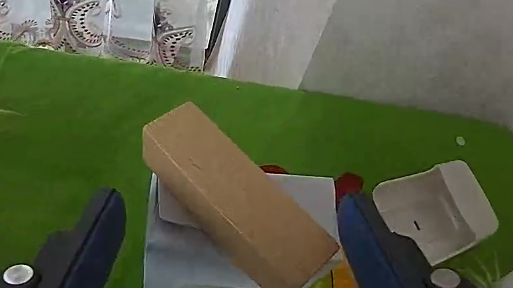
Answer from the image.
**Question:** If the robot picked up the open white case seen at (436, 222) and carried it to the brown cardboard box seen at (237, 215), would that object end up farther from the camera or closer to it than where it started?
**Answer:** Closer

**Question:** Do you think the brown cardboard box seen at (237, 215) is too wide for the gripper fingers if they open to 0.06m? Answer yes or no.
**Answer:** No

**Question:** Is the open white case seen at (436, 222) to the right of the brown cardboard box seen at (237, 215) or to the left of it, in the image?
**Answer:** Right

